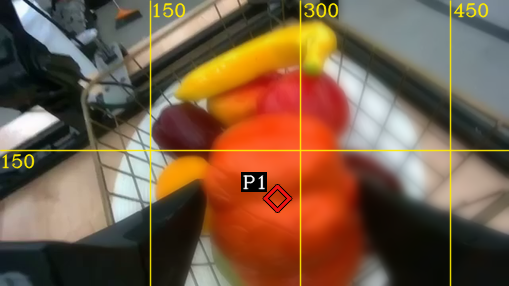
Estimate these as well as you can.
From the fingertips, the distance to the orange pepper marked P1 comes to 0.02 metres.
